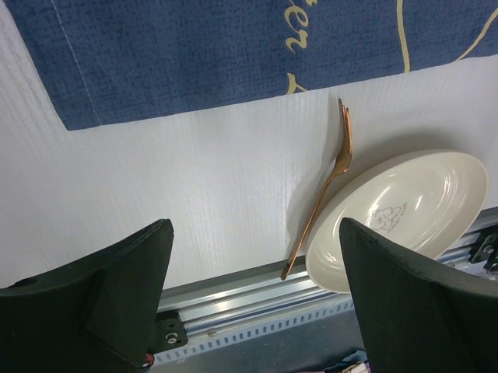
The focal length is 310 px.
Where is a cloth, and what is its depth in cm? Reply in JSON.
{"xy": [117, 61], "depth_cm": 16.4}
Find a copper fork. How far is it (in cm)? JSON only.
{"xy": [343, 161], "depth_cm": 24.2}
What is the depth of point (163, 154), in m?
0.212
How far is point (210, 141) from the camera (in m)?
0.216
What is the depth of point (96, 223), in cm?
23.5
